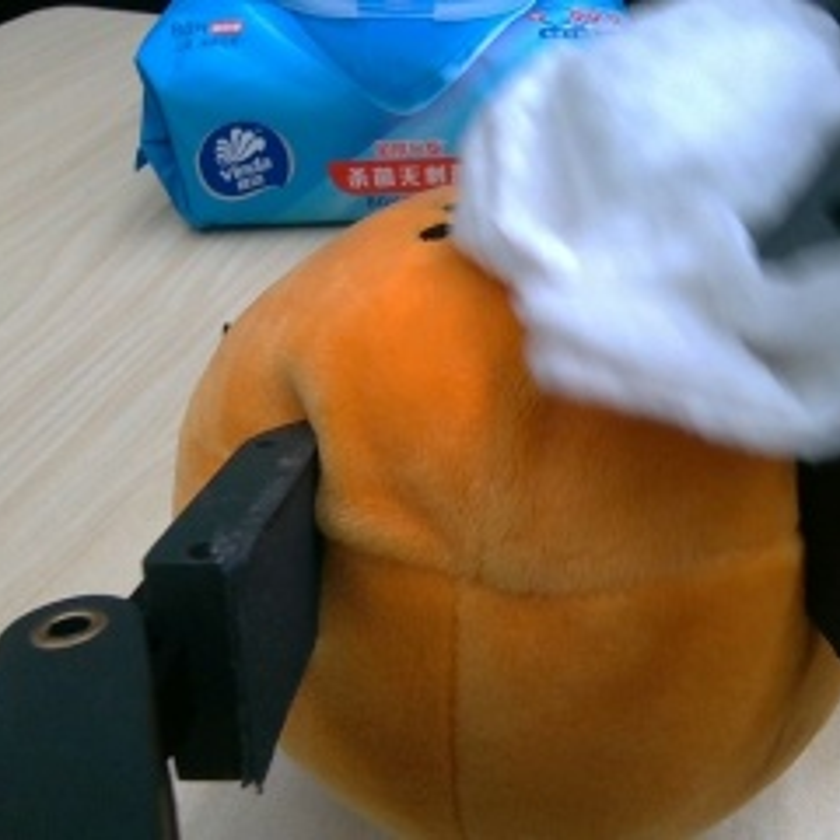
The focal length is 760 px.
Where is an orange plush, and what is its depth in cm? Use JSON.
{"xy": [575, 677], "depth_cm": 7.7}
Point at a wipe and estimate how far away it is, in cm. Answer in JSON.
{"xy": [649, 145], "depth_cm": 7.2}
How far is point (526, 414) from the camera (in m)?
0.074
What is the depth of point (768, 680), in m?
0.085
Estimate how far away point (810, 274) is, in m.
0.069
